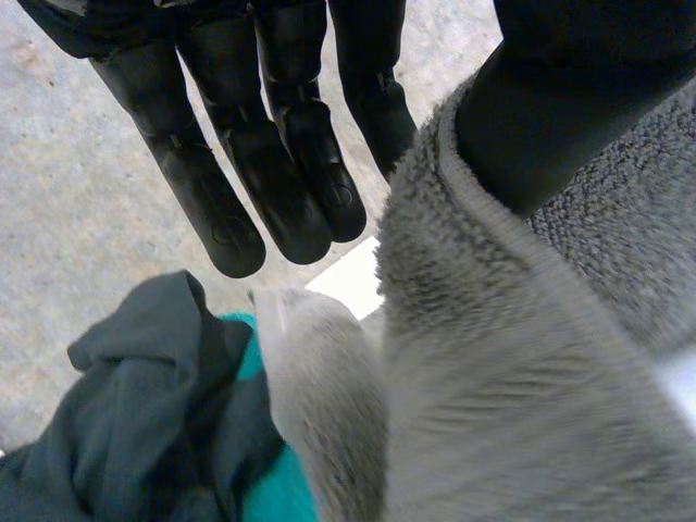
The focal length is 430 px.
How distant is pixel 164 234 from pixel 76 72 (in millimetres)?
205

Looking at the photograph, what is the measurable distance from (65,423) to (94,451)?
2.9 centimetres

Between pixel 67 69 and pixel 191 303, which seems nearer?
pixel 191 303

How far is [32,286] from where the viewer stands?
0.51 metres

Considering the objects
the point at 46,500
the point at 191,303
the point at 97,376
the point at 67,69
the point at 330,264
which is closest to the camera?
the point at 46,500

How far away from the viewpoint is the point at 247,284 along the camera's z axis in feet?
1.94

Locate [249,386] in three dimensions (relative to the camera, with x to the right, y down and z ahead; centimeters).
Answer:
(-5.2, 6.4, 22.4)

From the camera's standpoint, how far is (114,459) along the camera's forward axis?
6.74 inches

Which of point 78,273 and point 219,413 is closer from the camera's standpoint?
point 219,413

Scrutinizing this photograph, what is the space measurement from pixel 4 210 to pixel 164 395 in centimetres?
44.3

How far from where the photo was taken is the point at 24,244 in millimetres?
497

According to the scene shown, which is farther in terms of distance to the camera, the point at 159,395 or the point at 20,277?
the point at 20,277

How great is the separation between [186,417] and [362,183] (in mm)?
476

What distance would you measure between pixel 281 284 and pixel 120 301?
0.679 feet

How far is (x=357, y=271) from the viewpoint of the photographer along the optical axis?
550 millimetres

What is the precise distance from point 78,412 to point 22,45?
0.47 meters

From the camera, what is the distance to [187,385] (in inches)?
7.84

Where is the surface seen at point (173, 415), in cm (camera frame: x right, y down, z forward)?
(-7.8, 6.7, 18.9)

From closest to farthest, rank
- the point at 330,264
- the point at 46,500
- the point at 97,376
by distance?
the point at 46,500, the point at 97,376, the point at 330,264

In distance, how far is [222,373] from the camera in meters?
0.23

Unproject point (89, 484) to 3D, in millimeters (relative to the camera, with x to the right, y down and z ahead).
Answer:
(-102, 87, 167)

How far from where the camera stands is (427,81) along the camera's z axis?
2.049ft

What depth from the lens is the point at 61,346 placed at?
20.85 inches
